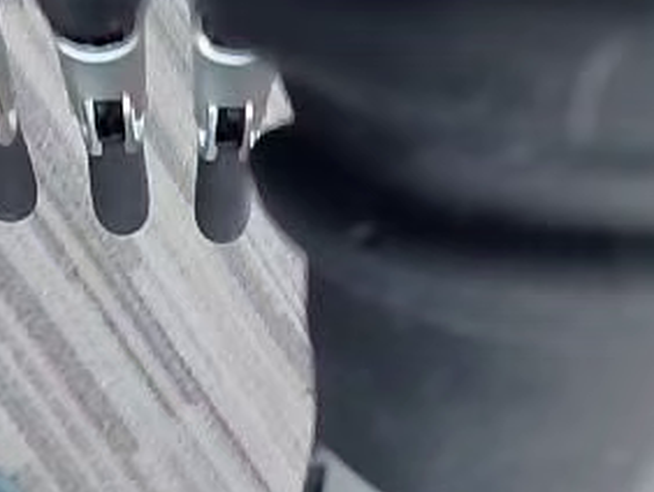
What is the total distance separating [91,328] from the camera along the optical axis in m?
0.598

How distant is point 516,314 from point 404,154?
14 mm

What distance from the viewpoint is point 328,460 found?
0.261ft

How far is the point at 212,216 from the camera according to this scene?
0.156m

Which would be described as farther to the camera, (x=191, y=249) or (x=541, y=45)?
(x=191, y=249)

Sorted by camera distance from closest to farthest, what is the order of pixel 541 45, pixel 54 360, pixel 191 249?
pixel 541 45, pixel 54 360, pixel 191 249

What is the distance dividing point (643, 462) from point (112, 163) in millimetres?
139

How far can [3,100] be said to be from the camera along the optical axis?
0.463 ft

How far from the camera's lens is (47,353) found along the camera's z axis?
1.856ft

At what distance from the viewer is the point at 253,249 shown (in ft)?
2.410

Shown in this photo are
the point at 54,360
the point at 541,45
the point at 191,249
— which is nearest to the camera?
the point at 541,45

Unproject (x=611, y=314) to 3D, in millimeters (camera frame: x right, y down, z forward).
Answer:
(18, 5, 50)

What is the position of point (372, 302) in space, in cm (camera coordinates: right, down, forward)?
(0.3, 0.4, 5.6)

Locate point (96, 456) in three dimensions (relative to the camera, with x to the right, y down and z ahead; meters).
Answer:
(-0.198, 0.180, 0.569)

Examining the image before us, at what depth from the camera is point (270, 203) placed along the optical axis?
62 millimetres

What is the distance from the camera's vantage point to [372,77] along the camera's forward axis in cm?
4.8

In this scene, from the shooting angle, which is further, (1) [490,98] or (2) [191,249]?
(2) [191,249]

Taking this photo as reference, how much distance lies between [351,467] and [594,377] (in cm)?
2.3

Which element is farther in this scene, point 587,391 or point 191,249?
point 191,249

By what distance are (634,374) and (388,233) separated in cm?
1.9

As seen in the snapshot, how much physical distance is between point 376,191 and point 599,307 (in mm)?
17

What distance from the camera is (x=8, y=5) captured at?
630 millimetres

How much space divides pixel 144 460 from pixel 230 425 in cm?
9.8
